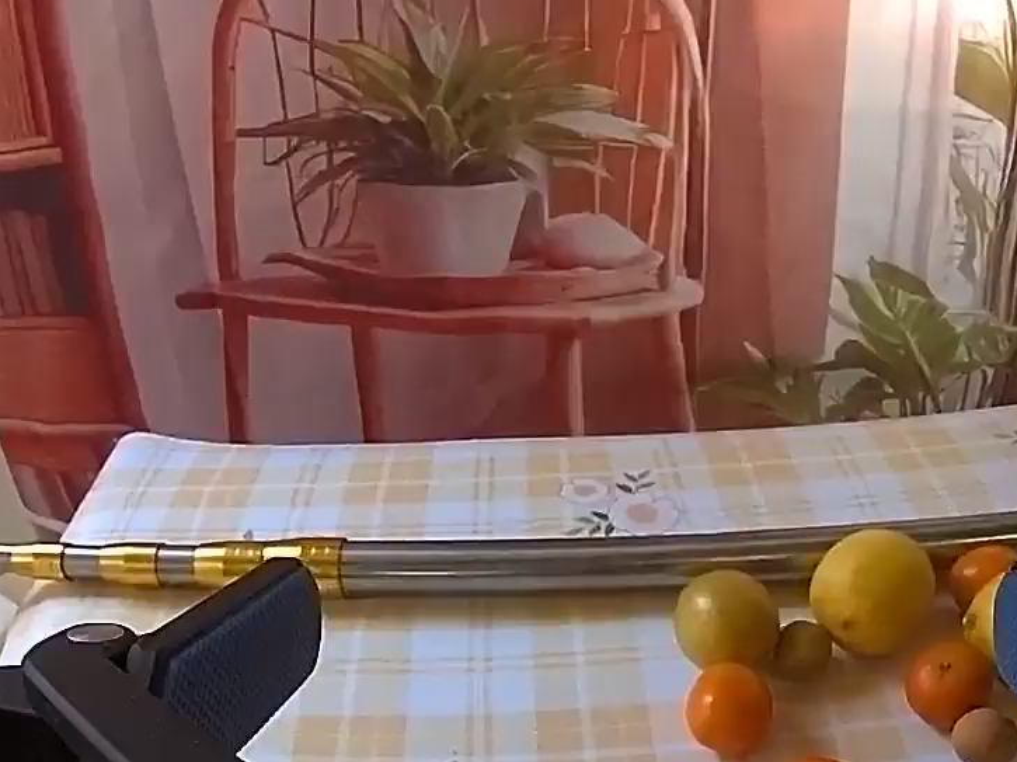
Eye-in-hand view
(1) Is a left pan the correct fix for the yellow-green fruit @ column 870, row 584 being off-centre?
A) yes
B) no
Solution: B
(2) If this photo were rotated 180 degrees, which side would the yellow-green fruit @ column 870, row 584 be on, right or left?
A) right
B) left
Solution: B
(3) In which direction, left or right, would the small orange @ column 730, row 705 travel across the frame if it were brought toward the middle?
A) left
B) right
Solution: A
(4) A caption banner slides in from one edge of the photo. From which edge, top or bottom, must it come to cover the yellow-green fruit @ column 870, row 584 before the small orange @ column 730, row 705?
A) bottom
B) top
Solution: B
